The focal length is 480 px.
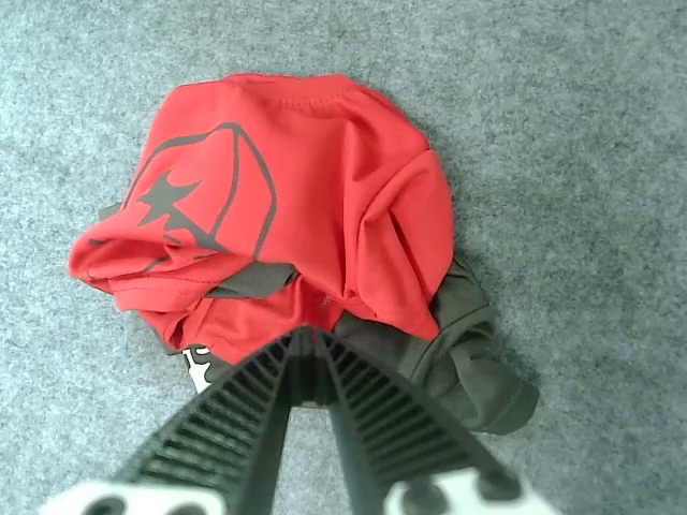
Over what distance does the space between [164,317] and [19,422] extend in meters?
0.144

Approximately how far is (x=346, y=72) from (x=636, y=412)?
258mm

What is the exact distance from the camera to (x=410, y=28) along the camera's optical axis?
0.295 metres

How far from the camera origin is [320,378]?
121mm

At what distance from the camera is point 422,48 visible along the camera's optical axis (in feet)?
0.961

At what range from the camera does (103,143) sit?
31.1 centimetres

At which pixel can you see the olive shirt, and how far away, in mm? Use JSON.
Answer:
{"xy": [462, 359], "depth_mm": 256}

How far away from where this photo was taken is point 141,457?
0.086 m

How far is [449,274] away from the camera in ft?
0.844

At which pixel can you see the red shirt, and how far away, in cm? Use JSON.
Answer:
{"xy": [291, 205], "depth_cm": 22.0}

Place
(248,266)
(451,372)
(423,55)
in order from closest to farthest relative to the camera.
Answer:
(248,266), (451,372), (423,55)

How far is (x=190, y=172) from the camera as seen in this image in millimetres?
229

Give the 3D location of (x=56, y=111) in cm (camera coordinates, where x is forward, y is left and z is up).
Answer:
(31.5, 18.5, 9.5)

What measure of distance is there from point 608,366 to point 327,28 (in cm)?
25.9

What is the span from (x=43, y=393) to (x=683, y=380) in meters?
0.380

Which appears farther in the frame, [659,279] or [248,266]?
[659,279]

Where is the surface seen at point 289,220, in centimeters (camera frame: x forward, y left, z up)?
(21.8, 2.4, 1.7)

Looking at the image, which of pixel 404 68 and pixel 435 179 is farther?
pixel 404 68

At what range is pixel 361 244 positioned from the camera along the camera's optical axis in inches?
8.99
